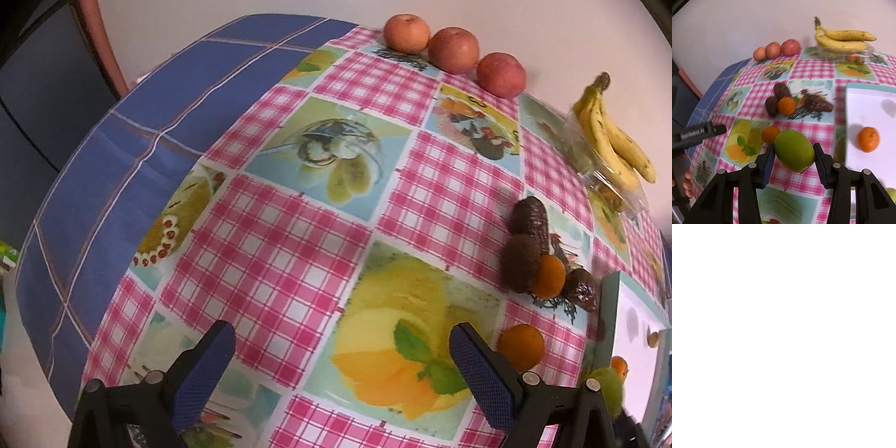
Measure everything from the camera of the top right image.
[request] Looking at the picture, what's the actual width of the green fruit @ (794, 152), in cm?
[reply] I'd estimate 3.5 cm.
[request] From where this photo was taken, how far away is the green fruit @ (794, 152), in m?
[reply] Looks like 0.094 m.
